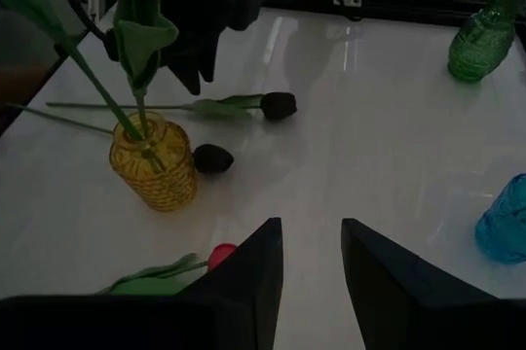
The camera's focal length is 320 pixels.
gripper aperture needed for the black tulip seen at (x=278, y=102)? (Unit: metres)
0.05 metres.
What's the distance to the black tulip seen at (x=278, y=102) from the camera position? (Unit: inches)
16 inches.
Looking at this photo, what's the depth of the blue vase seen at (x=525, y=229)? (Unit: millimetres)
269 millimetres.
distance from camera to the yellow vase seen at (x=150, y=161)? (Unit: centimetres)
27 centimetres.
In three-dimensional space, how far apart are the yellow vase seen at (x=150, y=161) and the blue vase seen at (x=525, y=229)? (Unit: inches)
13 inches.
